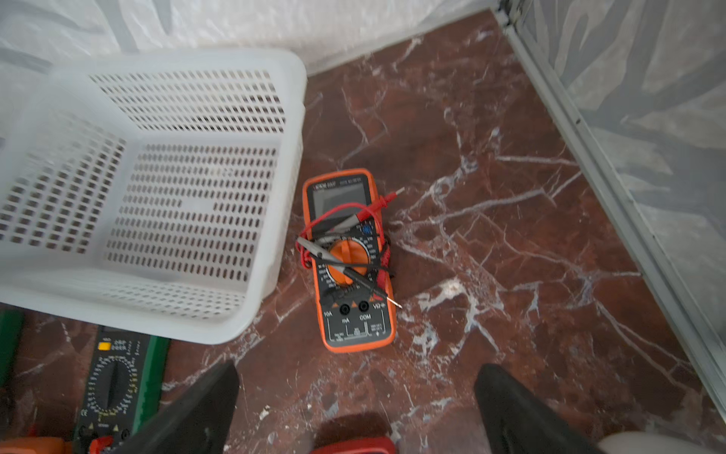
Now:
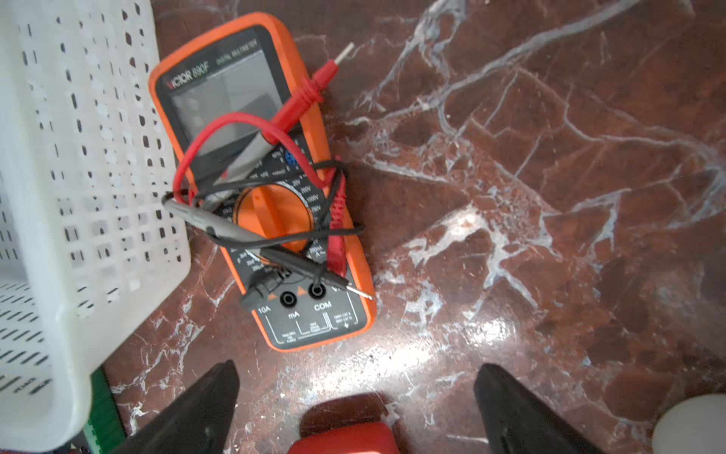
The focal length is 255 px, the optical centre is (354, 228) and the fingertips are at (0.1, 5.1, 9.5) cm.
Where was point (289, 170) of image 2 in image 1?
[364, 234]
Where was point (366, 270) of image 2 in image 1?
[394, 303]
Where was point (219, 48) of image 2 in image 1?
[342, 179]
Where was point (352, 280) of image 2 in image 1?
[386, 303]
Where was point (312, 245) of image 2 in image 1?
[368, 275]
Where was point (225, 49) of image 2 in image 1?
[345, 179]
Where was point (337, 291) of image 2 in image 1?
[376, 308]
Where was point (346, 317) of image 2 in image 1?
[378, 327]
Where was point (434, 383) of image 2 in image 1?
[429, 406]
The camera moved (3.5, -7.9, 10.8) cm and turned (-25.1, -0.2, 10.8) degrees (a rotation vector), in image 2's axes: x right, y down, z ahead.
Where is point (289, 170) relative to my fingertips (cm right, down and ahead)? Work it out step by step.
Same point in image 1: (364, 234)
Lens distortion: small
With the camera's turn undone = (364, 234) rotated by (25.1, 0.2, -10.8) degrees = (356, 114)
Disparity in x = 356 - 289 = 67 px
Pixels from centre = 356 - 354 = 2 px
Depth = (focal length · move right - pixels from centre · move ahead) / disparity = (255 · 3.5 - 2 · 10.8) / 67 = (892.5 - 21.6) / 67 = 870.9 / 67 = 13.0 cm
Right of the camera ≈ -3.3 cm
Down from the camera ≈ -2.7 cm
Offset = (right, down, depth) - fingertips = (-3.3, -2.7, 13.0) - (0.1, 5.1, 9.5) = (-3.4, -7.8, 3.5) cm
Between the fingers? no
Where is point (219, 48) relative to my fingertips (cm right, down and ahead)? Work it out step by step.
Same point in image 1: (342, 179)
Lens distortion: small
With the camera's turn undone = (342, 179) rotated by (25.1, 0.2, -10.8) degrees = (317, 48)
Disparity in x = 317 - 219 = 98 px
Pixels from centre = 317 - 354 = -37 px
Depth = (focal length · move right - pixels from centre · move ahead) / disparity = (255 · 3.5 - (-37) · 10.8) / 98 = (892.5 - (-399.6)) / 98 = 1292.1 / 98 = 13.2 cm
Right of the camera ≈ -7.0 cm
Down from the camera ≈ -8.7 cm
Offset = (right, down, depth) - fingertips = (-7.0, -8.7, 13.2) - (0.1, 5.1, 9.5) = (-7.1, -13.8, 3.7) cm
Between the fingers? no
